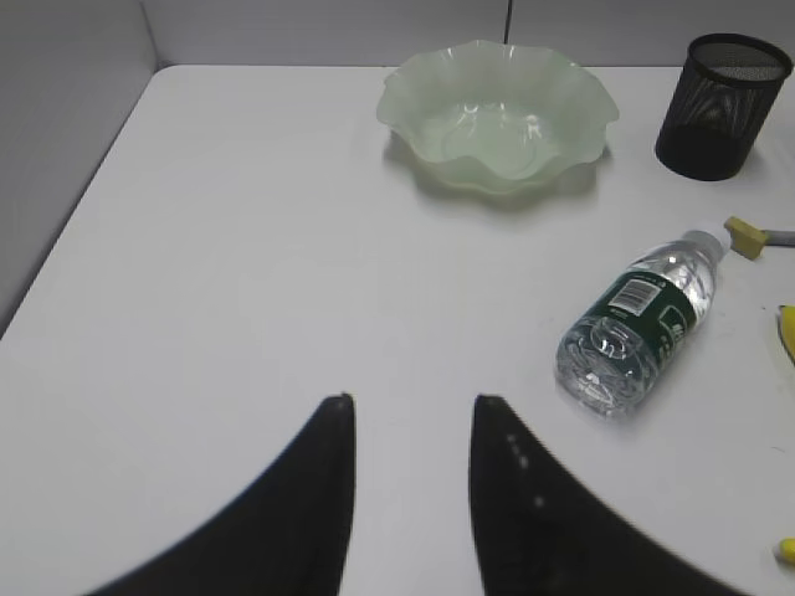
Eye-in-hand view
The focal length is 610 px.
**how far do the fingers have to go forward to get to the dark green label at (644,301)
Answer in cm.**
Approx. 25.5 cm.

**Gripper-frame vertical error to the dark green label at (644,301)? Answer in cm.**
Down by 7.8 cm.

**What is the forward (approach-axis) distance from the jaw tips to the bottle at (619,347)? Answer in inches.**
Approx. 8.9 in.

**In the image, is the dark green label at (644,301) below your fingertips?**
No.

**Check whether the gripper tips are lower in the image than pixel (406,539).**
No.

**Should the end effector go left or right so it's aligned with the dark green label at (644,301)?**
Right.

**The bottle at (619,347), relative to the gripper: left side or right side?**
Right.

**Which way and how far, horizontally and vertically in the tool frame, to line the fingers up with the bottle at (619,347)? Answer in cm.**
Right by 12.8 cm / down by 9.5 cm.

